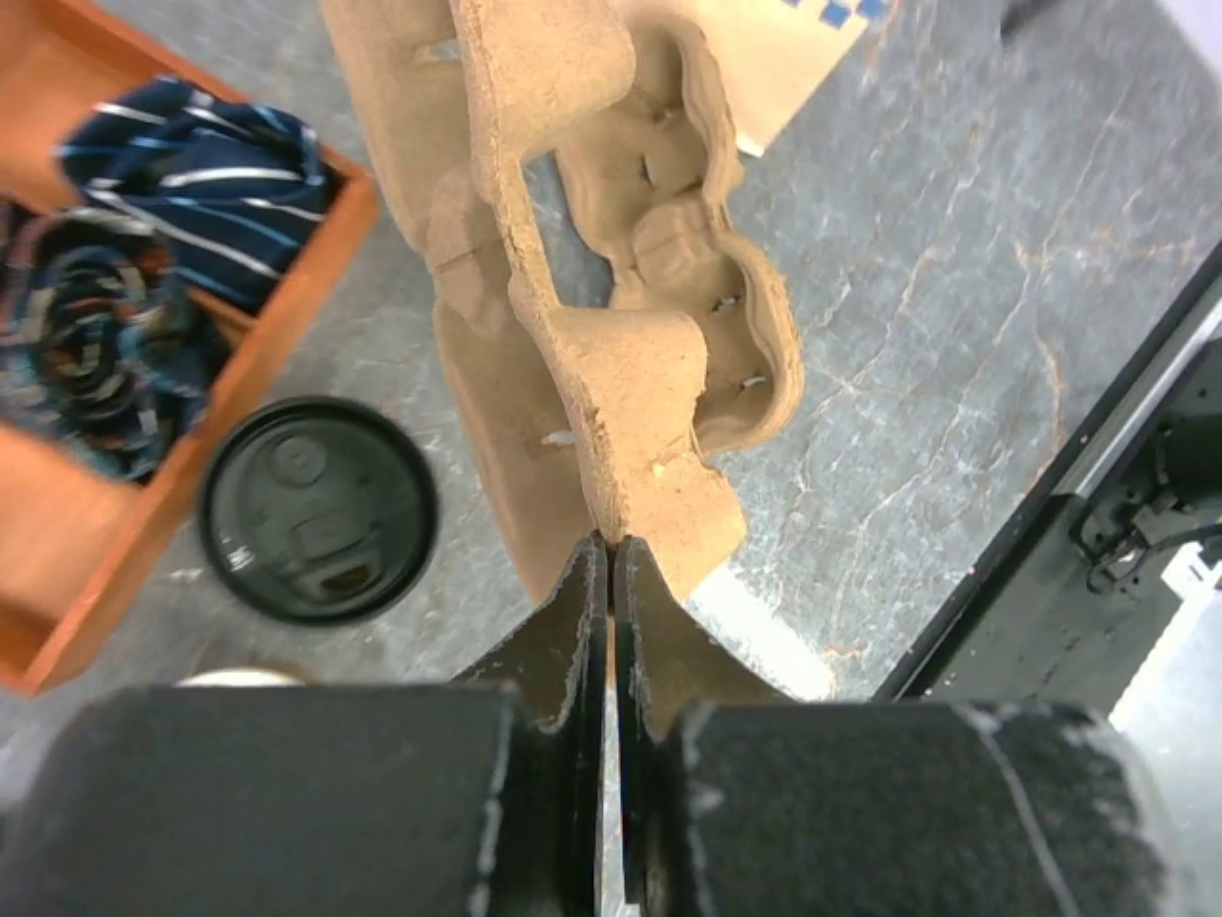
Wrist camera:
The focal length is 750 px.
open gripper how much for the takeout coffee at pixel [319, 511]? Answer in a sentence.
It measures about 0.085 m.
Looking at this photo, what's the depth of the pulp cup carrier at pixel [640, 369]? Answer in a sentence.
The depth is 0.156 m.
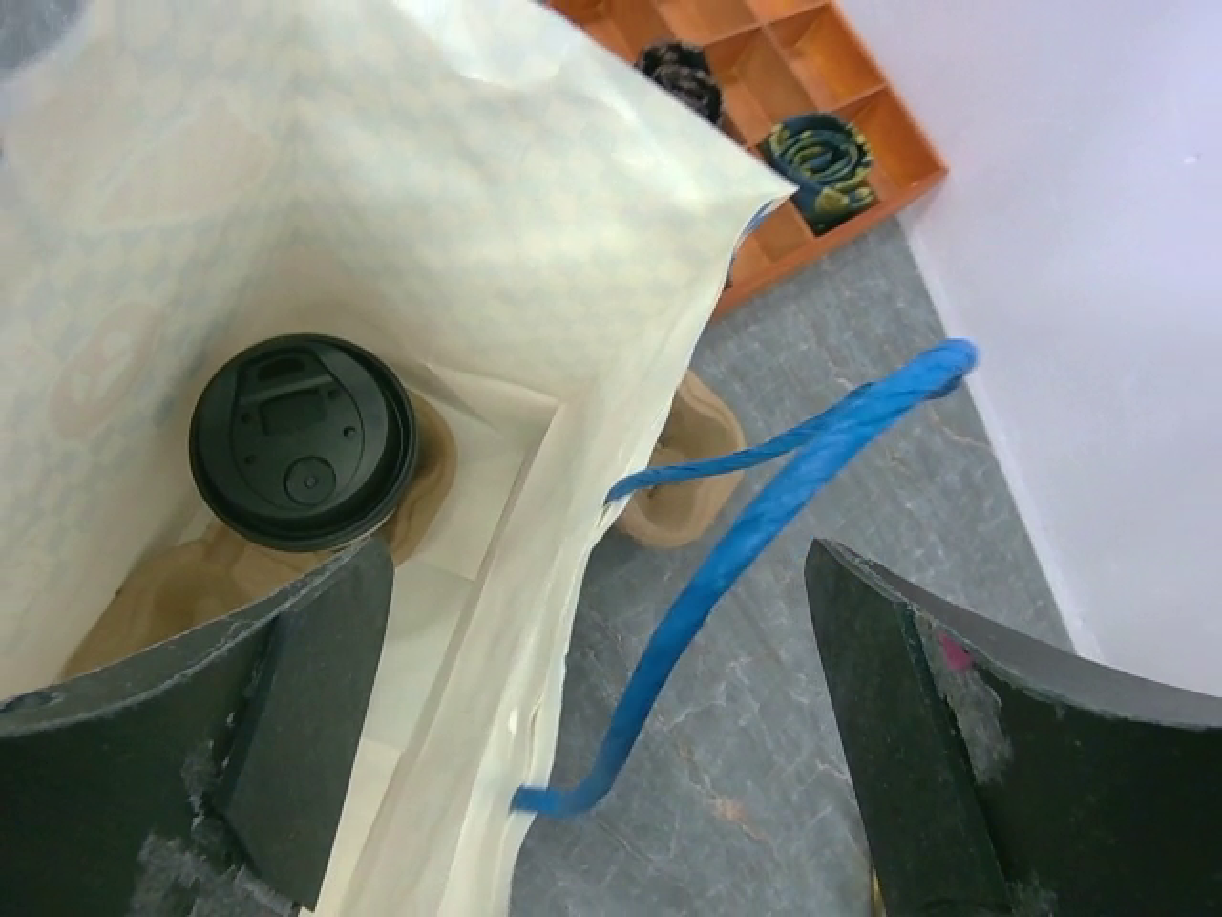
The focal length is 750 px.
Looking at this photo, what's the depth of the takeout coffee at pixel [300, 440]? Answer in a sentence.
The depth is 0.288 m.
